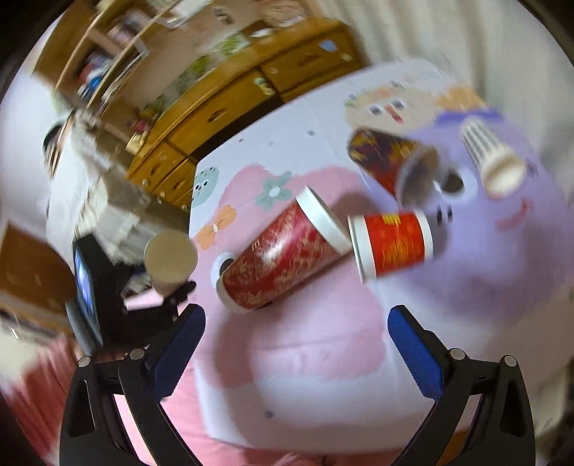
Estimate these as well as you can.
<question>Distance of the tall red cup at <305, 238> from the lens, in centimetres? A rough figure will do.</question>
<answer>22 centimetres</answer>
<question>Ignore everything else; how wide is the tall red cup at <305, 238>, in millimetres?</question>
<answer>71 millimetres</answer>
